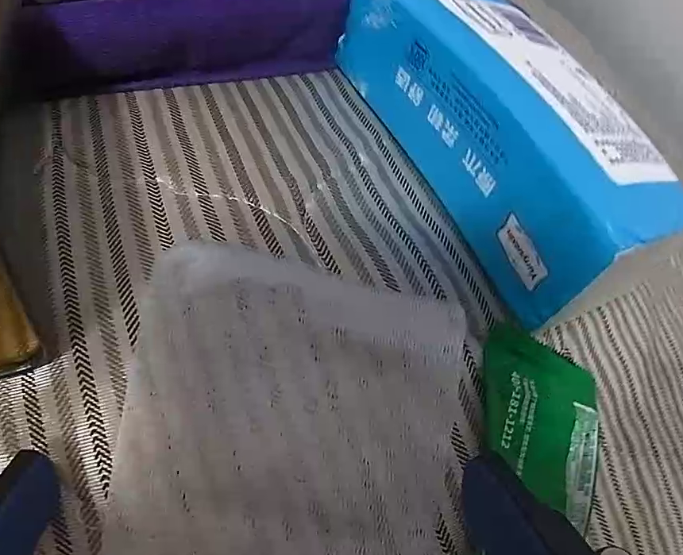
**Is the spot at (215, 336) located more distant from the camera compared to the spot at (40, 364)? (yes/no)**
yes

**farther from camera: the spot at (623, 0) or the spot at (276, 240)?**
the spot at (623, 0)

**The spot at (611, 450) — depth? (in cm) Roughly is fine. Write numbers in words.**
sixteen centimetres

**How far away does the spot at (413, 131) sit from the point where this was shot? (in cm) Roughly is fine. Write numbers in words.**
nineteen centimetres

